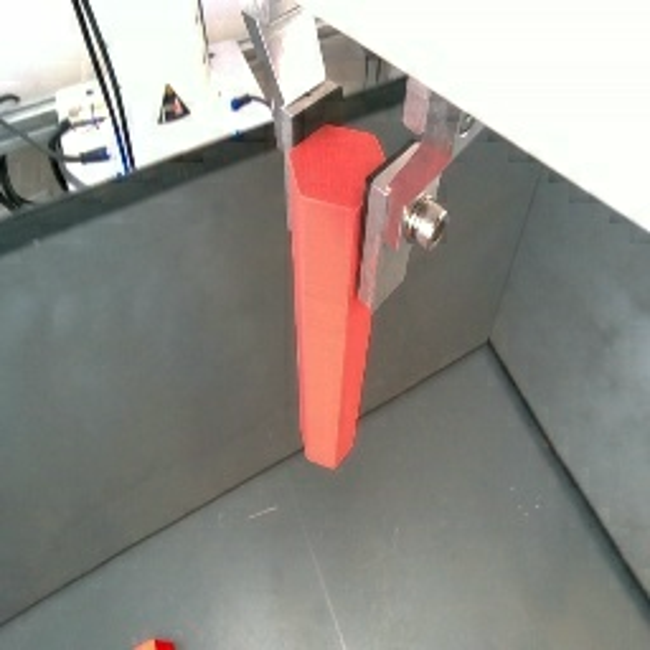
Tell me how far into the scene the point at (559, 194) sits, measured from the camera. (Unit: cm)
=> 40.9 cm
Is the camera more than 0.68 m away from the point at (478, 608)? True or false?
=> False
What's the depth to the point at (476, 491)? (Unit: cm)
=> 38.3 cm
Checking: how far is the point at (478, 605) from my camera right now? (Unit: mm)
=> 342 mm
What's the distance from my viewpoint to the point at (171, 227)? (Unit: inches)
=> 12.5 in
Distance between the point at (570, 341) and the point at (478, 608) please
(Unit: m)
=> 0.212 m
